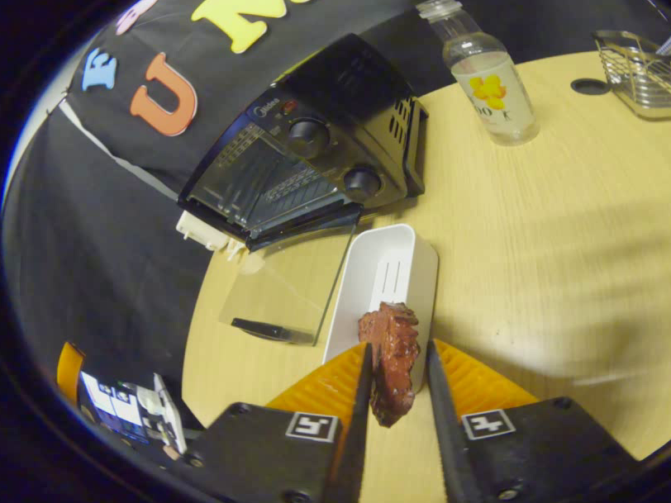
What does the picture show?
A gripper holds a brown, meat-like item at a white tray beside a black toaster oven on a wooden table.
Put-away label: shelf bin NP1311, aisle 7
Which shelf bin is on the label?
The label gives shelf bin NP1311.
Estimate the real-world distance between the spot at pixel column 523, row 240 and the spot at pixel column 582, row 182. Use cm. Number only.
8.4
Tell me the distance between the camera and the white tray @ column 391, row 266. Use cm. Number only.
24.3
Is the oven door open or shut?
Open
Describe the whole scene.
A gripper with black and orange fingers holds a reddish-brown piece of what looks like meat over a white tray on a light wooden table. Behind it are a black toaster oven with its glass door lowered, a clear glass bottle with a yellow flower design and a wire basket. A dark cloth backdrop carries colourful letters.
Depth reading at the spot at pixel column 582, row 182 (cm)? Number only.
13.8
Say the depth of the spot at pixel column 192, row 210. Use cm. Number only.
39.2
